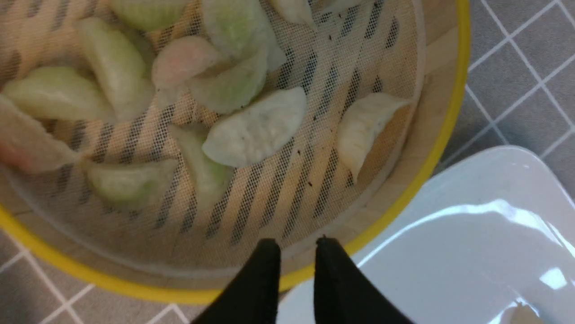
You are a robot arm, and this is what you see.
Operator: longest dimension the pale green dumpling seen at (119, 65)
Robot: 2.1 inches
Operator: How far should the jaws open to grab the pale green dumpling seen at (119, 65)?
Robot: 1.0 inches
